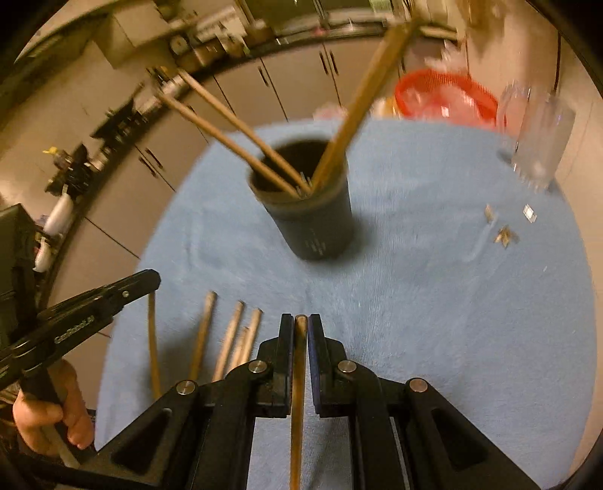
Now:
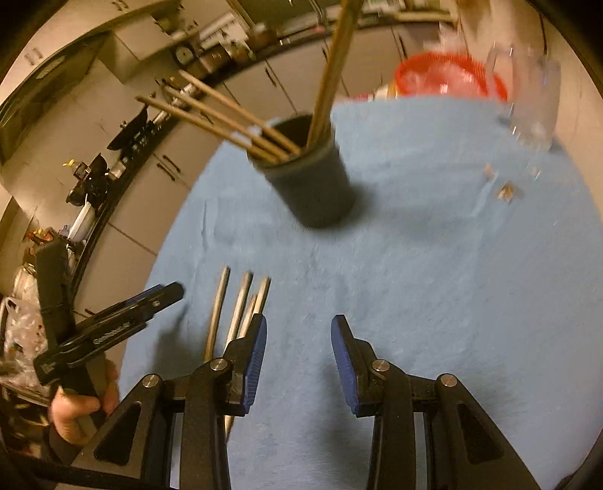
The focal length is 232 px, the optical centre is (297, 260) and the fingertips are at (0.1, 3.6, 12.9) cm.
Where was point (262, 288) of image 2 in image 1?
[254, 321]
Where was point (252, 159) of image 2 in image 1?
[254, 186]
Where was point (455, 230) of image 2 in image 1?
[452, 274]
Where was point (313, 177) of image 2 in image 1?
[319, 213]
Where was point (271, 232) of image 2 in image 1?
[264, 259]
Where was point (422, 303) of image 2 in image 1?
[418, 347]
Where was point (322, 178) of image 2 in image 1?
[326, 213]
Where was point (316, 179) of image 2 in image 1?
[321, 214]
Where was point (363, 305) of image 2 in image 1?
[360, 346]
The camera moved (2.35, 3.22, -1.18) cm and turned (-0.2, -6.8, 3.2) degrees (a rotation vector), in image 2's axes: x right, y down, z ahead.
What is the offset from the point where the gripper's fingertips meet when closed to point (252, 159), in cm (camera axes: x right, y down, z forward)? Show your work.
In image 1: (254, 186)
Lens distortion: too large to triangulate
Depth by eye ≈ 19.3 cm
Right of the camera ≈ -4.1 cm
Down from the camera ≈ -9.2 cm
Offset = (right, down, depth) − fingertips = (-4.1, -9.2, 19.3) − (0.1, 3.6, 12.9) = (-4.2, -12.8, 6.4) cm
Is that point where the fingertips would close? no
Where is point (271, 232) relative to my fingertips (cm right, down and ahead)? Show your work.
In image 1: (264, 259)
Lens distortion: small
Corrected for the turn = (264, 259) rotated by (0.2, 6.8, -3.2) degrees = (292, 259)
Parallax in y = 259 − 232 = 27 px
Pixels from centre = 259 − 260 = -1 px
Depth = (focal length × move down − pixels from centre × move ahead) ÷ parallax = (232 × 3.22 − (-1) × (-1.18)) ÷ 27 = (747.04 − 1.18) ÷ 27 = 745.86 ÷ 27 = 27.6 cm
Right of the camera = (x − centre x) × depth ÷ focal length = (271 − 297) × 27.6 ÷ 232 = -3.1 cm
Down from the camera = (y − centre y) × depth ÷ focal length = (232 − 260) × 27.6 ÷ 232 = -3.3 cm
Offset = (right, down, depth) − fingertips = (-3.1, -3.3, 27.6) − (0.1, 3.6, 12.9) = (-3.2, -6.9, 14.7) cm
Is that point where the fingertips would close? no
